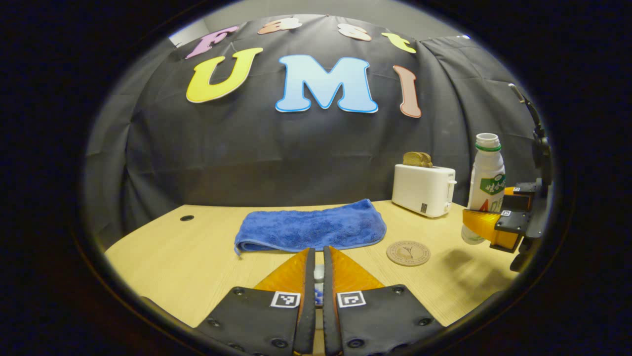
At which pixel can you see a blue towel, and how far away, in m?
(311, 228), 0.359 m

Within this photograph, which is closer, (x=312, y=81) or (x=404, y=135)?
(x=312, y=81)

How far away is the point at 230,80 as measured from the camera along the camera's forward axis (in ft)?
1.487

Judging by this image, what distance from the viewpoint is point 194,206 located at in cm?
57.3

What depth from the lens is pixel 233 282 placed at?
18.5 cm

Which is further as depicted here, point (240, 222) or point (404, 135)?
point (404, 135)

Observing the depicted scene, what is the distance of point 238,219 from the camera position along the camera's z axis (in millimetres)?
475

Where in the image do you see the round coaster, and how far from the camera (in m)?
(408,252), 0.252 m

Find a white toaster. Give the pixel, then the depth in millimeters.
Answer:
(423, 190), 426 millimeters

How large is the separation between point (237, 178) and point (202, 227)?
0.261 metres

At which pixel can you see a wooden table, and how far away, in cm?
(197,252), 24.7 cm

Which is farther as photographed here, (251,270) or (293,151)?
(293,151)

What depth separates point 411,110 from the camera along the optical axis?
1.927ft

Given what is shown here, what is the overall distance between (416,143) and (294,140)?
1.814ft

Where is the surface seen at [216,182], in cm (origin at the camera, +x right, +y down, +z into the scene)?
(-42.5, 0.3, 56.0)

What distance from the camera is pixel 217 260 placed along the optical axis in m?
0.237

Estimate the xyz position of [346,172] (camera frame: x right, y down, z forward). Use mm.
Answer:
(106, -39, 615)

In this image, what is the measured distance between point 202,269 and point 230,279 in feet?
0.237

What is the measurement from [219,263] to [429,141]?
945mm

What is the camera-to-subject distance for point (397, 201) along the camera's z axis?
580 mm

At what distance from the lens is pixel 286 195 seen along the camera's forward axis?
0.610 metres
